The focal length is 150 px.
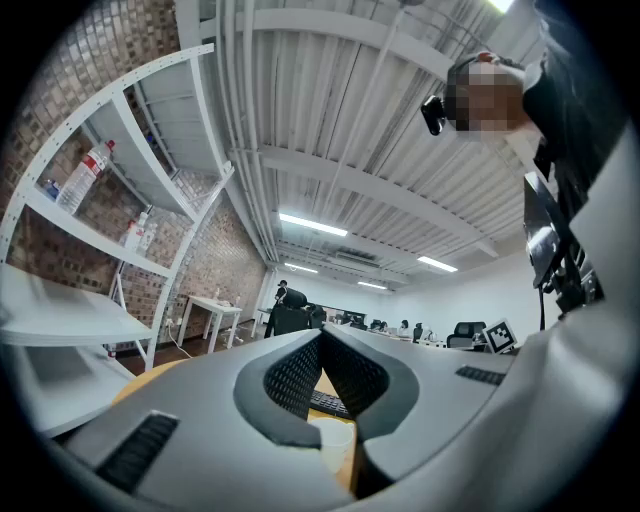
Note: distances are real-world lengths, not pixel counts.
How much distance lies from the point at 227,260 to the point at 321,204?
204.5 cm

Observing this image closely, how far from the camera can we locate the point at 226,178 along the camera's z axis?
102.6cm

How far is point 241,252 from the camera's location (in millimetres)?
3038

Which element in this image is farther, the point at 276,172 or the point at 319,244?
the point at 319,244

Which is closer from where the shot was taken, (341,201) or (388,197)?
(388,197)

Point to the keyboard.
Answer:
[326, 401]

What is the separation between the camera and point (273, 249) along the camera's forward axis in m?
4.092

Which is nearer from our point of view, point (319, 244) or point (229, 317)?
point (229, 317)

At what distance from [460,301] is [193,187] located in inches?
219.31

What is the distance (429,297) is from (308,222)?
407.0 cm

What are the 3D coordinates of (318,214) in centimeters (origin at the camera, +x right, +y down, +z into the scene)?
(-7.6, -85.4, 299.5)

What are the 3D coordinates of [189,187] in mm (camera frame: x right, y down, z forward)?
(-1410, -735, 1215)

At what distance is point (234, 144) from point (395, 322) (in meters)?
5.781

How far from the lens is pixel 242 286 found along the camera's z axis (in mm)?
3553

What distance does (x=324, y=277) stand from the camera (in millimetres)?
4598

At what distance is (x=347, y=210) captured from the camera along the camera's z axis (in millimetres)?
2688

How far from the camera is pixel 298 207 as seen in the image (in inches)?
113.63

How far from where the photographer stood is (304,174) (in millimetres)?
1834

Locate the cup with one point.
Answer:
(330, 440)
